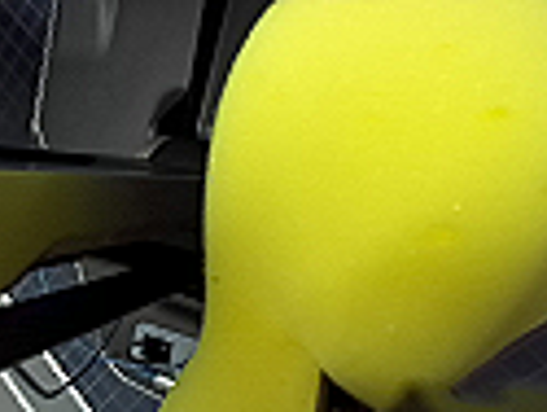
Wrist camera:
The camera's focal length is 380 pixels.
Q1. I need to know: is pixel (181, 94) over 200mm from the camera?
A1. yes

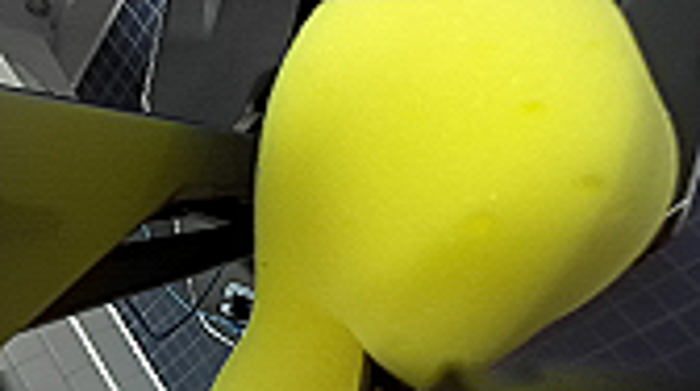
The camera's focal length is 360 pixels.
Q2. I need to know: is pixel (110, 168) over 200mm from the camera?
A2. no

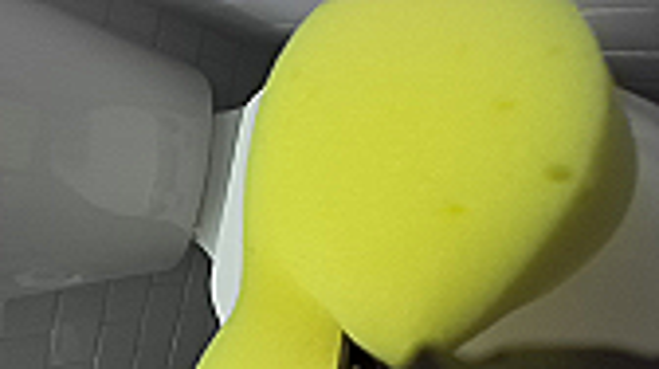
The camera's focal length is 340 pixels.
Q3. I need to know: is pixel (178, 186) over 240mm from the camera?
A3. yes

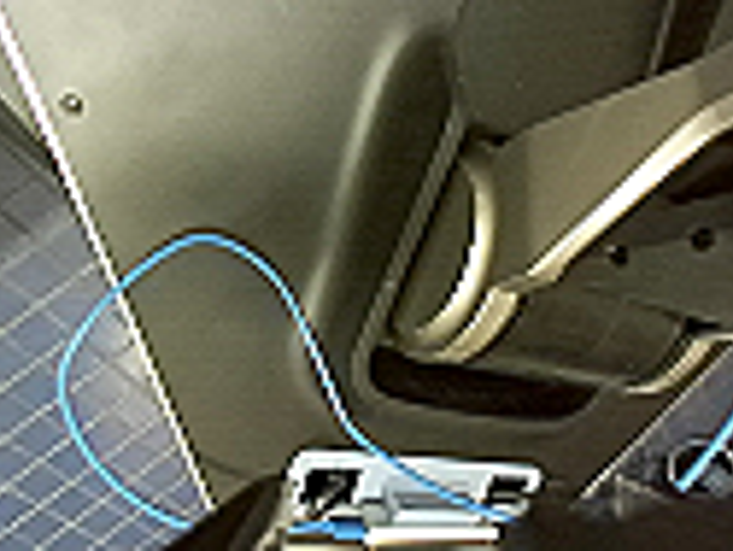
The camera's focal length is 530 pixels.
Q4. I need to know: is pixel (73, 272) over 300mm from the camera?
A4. yes

